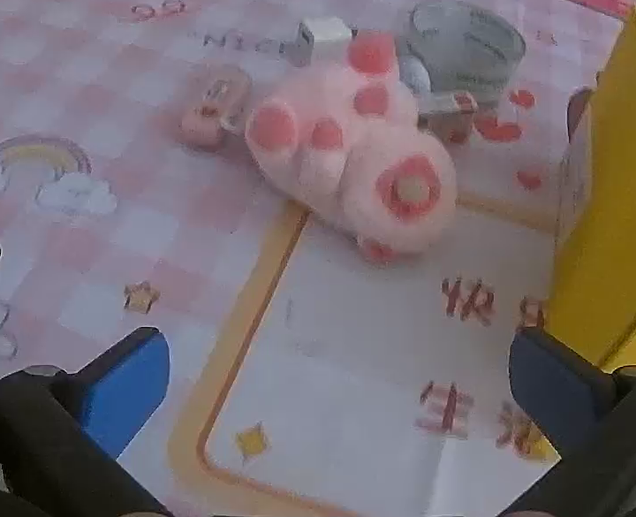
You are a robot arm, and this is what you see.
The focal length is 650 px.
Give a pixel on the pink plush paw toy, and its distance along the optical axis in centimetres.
(352, 158), 29.3 centimeters
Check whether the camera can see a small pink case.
yes
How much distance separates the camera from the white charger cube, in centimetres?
41.5 centimeters or so.
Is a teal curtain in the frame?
no
